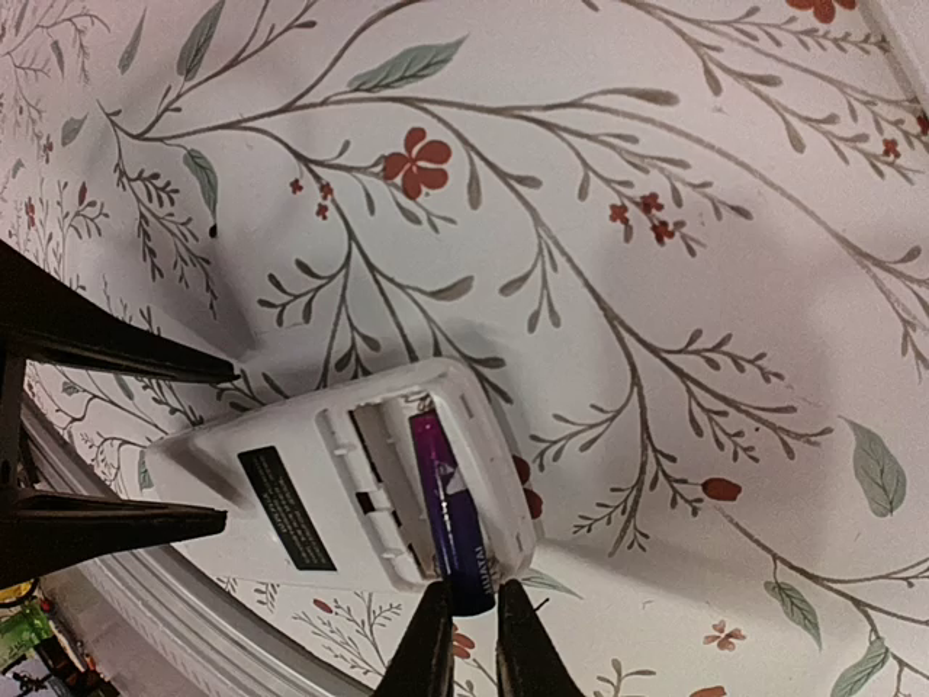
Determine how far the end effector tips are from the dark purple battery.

22 millimetres

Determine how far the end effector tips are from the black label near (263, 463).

61 millimetres

